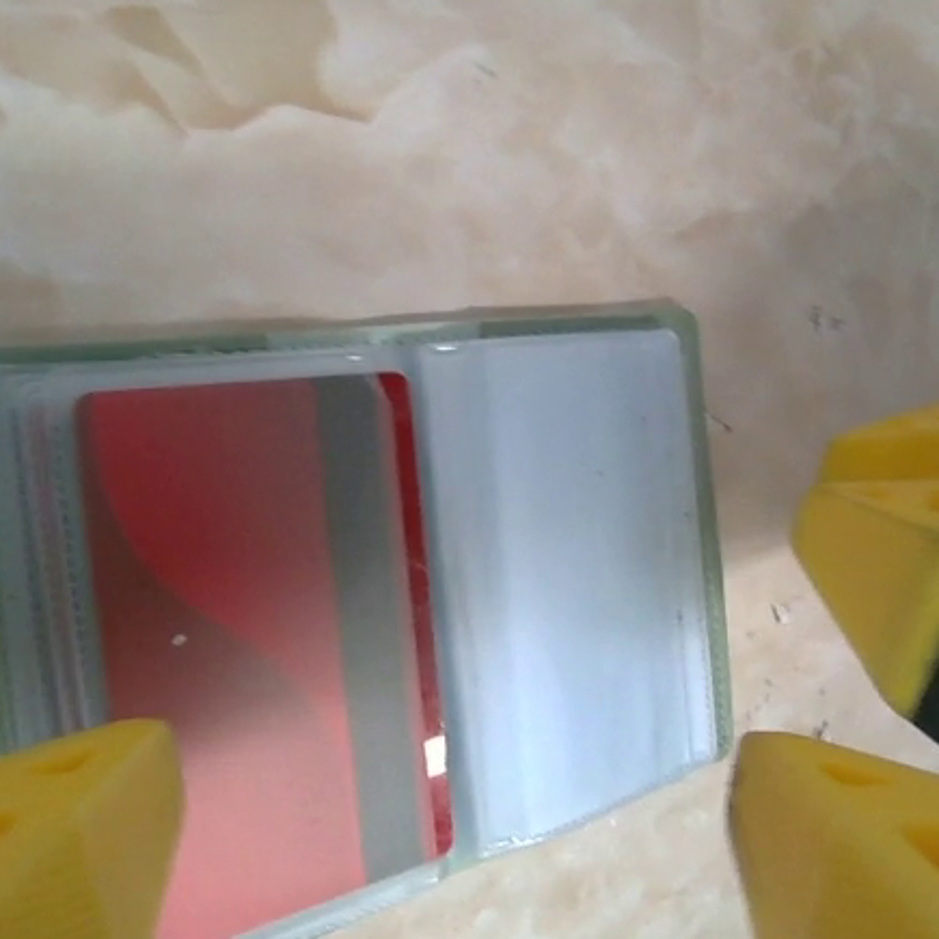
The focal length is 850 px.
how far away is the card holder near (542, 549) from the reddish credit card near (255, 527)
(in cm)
5.8 centimetres
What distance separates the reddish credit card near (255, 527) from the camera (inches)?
5.3 inches
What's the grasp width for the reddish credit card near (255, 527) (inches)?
2.2 inches
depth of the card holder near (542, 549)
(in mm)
166 millimetres
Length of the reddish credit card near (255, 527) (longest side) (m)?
0.086 metres
